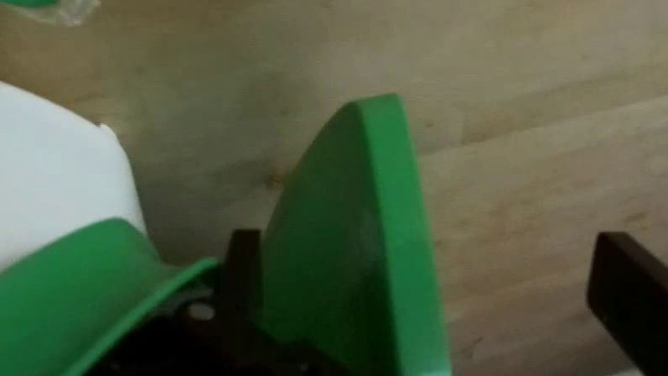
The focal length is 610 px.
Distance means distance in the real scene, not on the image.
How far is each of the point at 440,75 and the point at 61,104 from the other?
0.146 metres

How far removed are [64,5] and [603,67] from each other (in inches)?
8.95

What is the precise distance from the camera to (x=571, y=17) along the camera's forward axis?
0.829 feet

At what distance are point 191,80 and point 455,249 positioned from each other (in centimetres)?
19.2

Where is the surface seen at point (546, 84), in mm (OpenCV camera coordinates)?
(94, -46, 277)

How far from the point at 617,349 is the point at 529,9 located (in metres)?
0.399

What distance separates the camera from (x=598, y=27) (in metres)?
0.262

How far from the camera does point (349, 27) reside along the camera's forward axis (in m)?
0.223

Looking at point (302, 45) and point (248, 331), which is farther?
point (302, 45)

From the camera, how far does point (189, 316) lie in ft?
0.367

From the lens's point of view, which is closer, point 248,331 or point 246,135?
point 248,331

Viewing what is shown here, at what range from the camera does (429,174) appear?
0.296m

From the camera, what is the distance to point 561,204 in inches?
13.73

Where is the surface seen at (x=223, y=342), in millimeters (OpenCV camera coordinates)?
(-19, 26, 105)

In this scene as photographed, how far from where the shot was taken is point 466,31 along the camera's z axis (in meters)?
0.241

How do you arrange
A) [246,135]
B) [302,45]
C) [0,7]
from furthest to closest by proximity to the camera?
[246,135]
[302,45]
[0,7]

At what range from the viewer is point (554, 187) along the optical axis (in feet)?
1.103

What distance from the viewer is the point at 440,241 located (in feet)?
1.112

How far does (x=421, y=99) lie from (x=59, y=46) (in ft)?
0.464

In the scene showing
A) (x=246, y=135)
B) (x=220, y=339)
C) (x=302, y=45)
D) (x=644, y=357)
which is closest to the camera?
(x=220, y=339)

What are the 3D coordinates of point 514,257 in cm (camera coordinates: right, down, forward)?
(10.8, 4.2, 37.6)

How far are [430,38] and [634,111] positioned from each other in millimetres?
134
